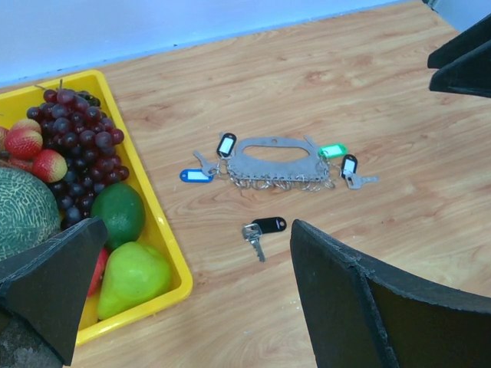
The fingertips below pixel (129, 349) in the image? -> No
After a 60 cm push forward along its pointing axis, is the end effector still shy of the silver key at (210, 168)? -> No
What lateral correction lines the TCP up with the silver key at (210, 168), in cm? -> 2.0 cm right
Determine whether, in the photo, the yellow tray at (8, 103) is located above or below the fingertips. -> Above
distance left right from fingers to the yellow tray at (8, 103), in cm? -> 27.3 cm left
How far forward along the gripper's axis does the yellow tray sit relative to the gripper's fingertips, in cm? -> 31.4 cm
